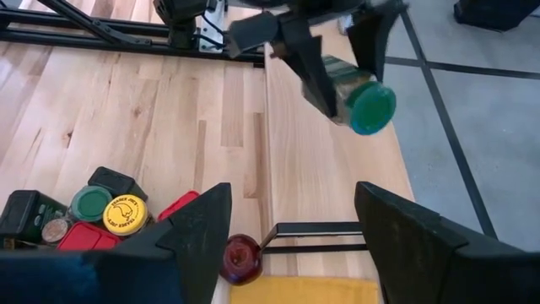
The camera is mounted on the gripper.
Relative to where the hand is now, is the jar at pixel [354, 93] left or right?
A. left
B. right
B. right

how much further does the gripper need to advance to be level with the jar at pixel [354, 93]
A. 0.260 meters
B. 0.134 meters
B. 0.134 meters

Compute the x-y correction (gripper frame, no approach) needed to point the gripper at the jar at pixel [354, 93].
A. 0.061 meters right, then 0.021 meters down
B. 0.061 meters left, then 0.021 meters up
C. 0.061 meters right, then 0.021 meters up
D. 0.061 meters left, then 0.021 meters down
C. 0.061 meters right, then 0.021 meters up

